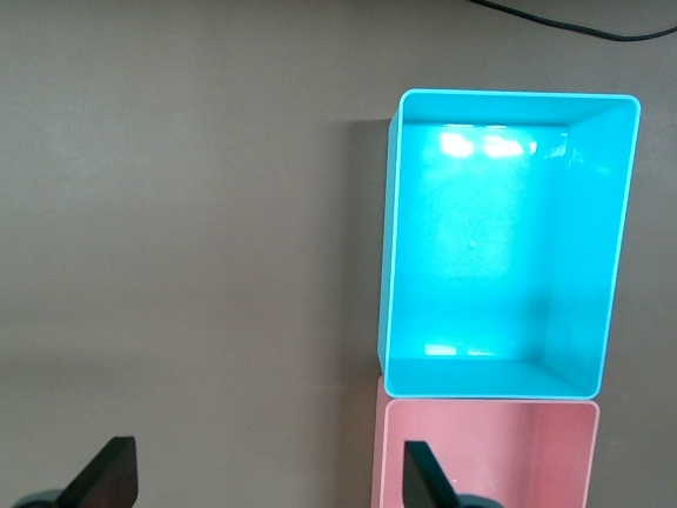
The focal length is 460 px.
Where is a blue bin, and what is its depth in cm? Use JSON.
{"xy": [508, 182], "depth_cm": 55.6}
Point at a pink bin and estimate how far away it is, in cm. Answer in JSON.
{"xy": [521, 453], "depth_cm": 61.3}
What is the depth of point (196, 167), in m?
0.549
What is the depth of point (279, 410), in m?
0.605
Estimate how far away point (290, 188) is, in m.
0.555
